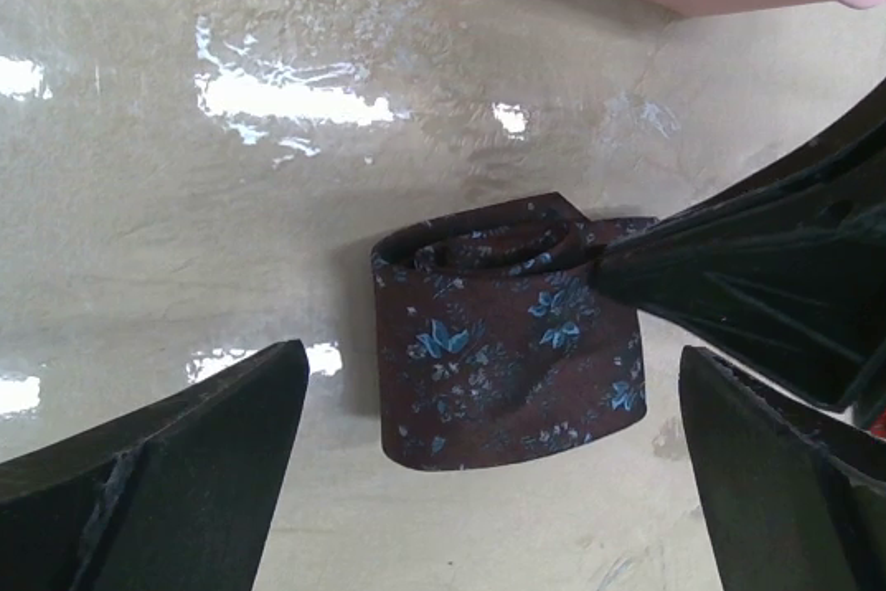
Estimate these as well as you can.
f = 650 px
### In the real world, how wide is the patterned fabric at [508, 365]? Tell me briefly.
9.0 centimeters wide.

